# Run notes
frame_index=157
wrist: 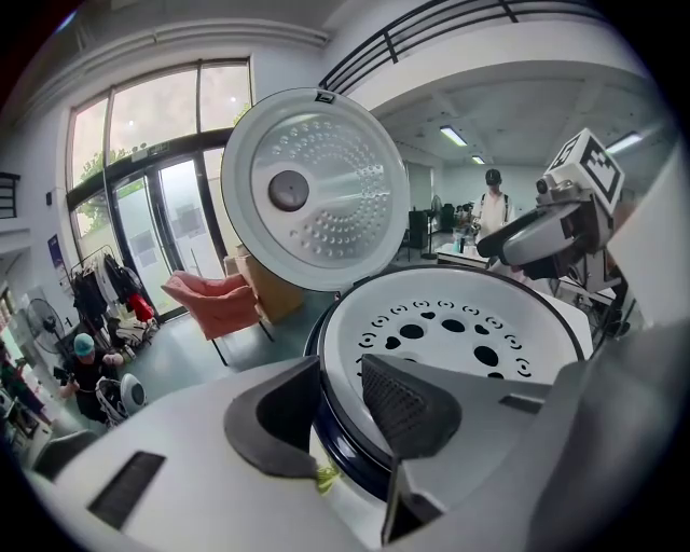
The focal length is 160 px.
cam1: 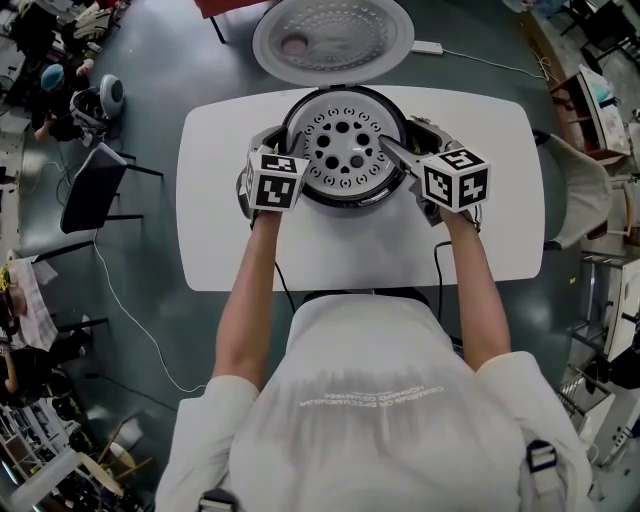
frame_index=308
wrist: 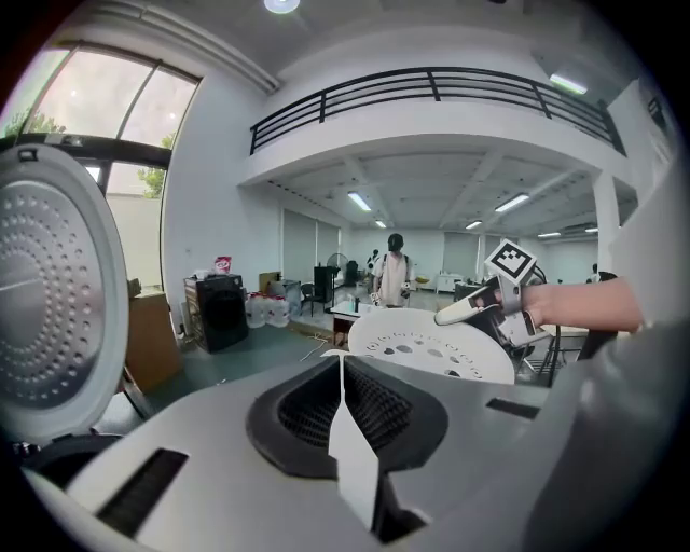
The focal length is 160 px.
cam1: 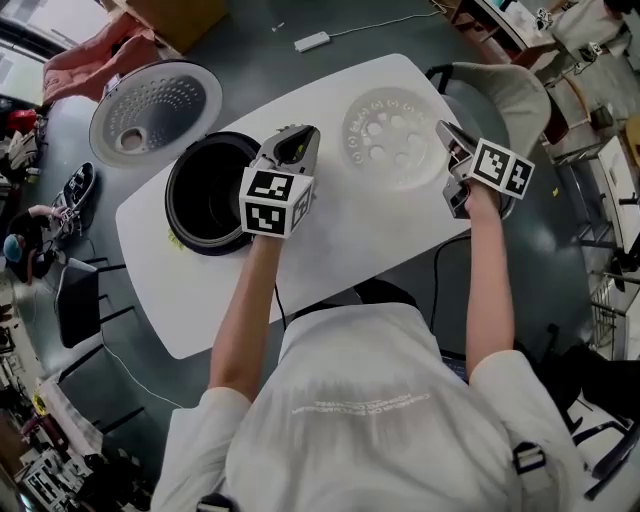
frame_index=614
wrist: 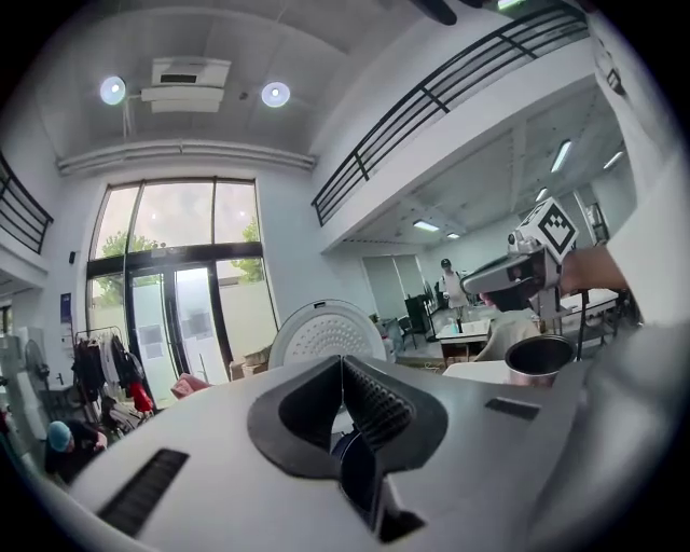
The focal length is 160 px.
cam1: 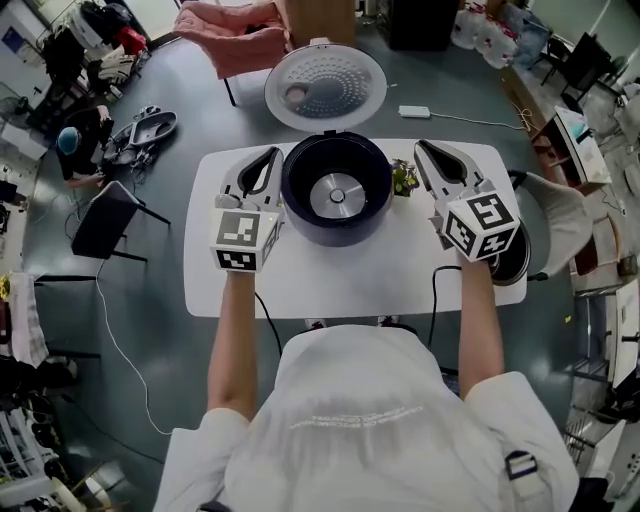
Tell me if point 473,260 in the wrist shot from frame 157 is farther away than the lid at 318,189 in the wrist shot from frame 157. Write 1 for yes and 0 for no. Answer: 1
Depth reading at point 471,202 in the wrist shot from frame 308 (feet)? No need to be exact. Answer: 11 feet
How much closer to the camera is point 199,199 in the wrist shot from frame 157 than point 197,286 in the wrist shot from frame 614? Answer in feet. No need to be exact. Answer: 1 foot
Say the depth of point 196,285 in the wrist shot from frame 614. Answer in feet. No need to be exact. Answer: 7 feet
